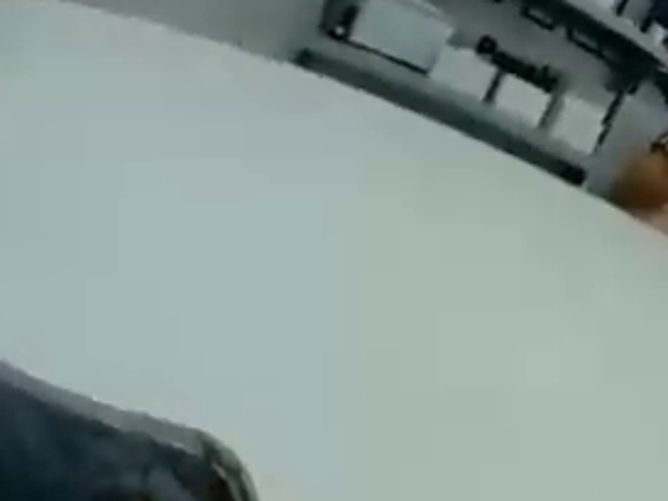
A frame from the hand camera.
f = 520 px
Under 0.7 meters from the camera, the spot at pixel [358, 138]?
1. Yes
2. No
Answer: 1
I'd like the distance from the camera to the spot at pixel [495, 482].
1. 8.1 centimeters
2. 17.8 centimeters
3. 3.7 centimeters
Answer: 2
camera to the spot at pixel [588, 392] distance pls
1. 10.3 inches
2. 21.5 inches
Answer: 1
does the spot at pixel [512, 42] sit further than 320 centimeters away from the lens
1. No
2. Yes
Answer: 1
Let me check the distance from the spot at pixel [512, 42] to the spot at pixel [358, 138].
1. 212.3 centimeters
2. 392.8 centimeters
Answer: 1
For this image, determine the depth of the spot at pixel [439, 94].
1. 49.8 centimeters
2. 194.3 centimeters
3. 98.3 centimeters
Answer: 2
